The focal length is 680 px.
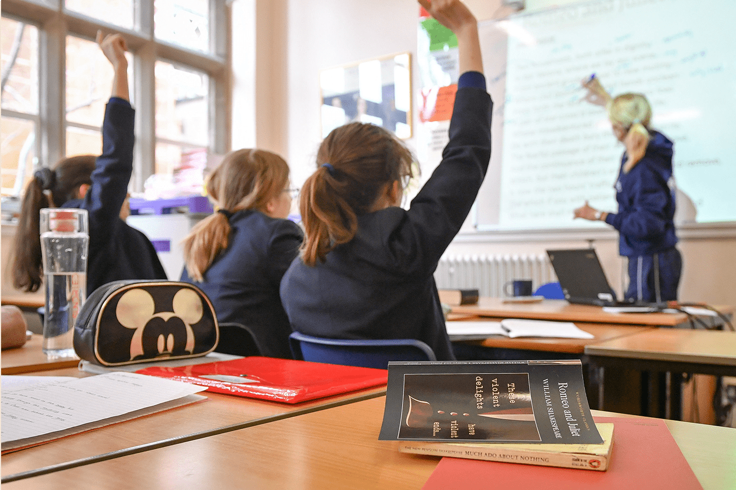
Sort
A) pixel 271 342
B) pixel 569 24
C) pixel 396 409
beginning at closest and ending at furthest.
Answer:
pixel 396 409 < pixel 271 342 < pixel 569 24

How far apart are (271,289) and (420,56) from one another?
3396 millimetres

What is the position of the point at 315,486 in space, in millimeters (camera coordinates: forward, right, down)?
(525, -40, 186)

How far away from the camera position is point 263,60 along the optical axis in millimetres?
5736

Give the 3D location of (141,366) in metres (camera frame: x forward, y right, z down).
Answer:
(1.06, -0.34, 0.19)

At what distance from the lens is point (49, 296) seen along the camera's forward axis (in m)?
1.23

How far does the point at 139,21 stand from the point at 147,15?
7cm

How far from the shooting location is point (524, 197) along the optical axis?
14.3 ft

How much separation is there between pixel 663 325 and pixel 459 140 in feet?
3.00

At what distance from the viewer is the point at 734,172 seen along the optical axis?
3.51m

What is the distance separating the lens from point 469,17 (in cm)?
133

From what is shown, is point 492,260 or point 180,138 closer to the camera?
point 492,260

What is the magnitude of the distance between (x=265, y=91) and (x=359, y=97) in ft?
3.10

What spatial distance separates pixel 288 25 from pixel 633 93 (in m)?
3.12

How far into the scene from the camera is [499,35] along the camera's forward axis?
449 cm

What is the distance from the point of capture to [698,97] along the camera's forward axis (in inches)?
144

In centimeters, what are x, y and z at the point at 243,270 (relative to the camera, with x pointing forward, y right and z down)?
(191, -34, 7)

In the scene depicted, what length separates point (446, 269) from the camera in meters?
4.63

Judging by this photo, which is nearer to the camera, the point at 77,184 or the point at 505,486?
the point at 505,486

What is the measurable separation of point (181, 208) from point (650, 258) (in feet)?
8.84

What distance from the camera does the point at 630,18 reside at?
3909mm

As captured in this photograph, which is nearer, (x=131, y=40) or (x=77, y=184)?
(x=77, y=184)

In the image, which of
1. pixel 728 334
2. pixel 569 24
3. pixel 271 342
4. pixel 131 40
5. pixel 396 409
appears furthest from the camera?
pixel 131 40
